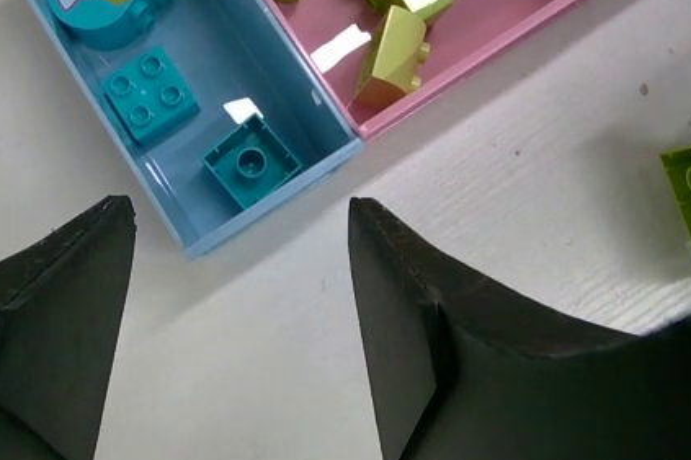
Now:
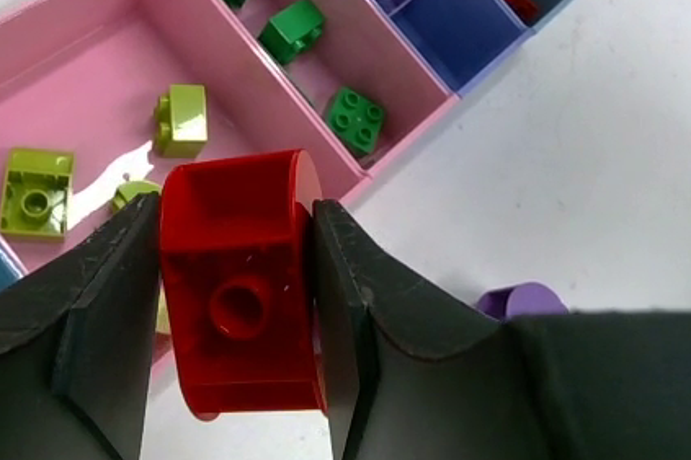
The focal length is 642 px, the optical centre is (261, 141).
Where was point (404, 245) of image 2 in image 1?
out of view
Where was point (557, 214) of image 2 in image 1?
out of view
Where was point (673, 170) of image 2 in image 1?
out of view
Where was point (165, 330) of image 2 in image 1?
[404, 87]
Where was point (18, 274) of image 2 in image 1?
out of view
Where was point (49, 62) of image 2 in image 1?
out of view
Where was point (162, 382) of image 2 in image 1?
[391, 159]
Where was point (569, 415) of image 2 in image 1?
on the gripper
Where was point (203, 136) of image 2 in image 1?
out of view
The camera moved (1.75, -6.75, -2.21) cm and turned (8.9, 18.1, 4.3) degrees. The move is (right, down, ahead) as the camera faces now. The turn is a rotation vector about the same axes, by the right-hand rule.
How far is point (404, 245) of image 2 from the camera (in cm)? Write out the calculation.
Same point in image 1: out of view, so can't triangulate
Estimated depth ≈ 38.6 cm
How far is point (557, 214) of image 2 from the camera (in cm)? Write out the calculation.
Same point in image 1: out of view, so can't triangulate
Estimated depth ≈ 42.6 cm
